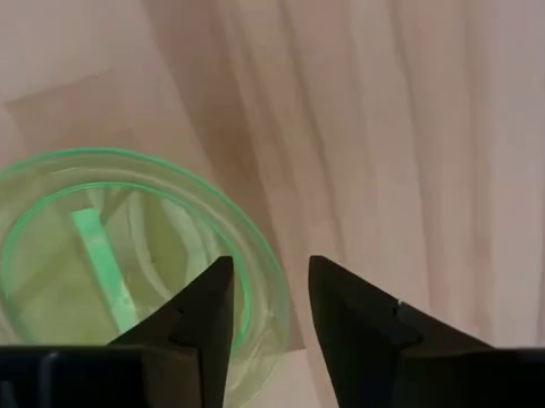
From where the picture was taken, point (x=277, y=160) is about 6.0 in away.
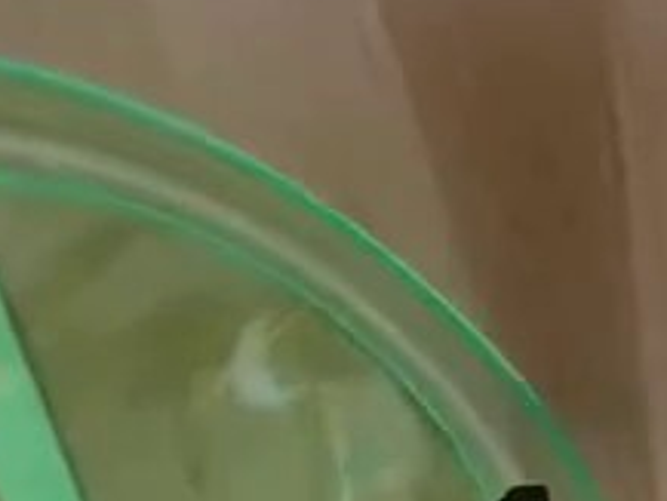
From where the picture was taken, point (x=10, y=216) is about 4.8 in away.
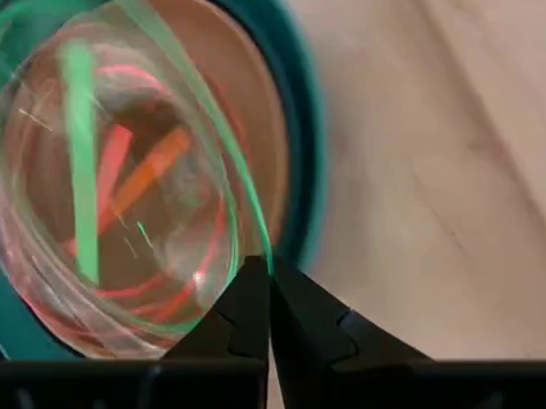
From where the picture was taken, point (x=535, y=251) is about 6.2 in away.
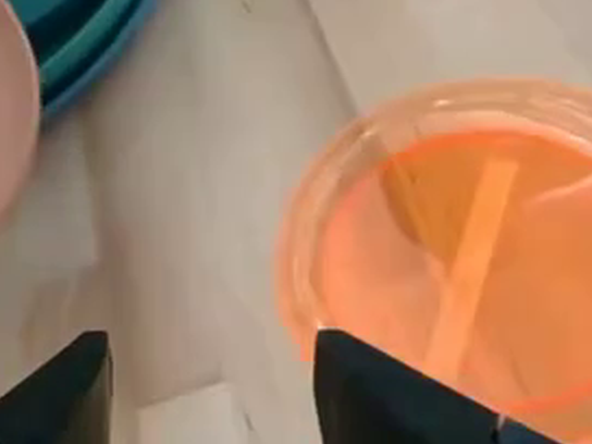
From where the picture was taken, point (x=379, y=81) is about 13.8 in away.
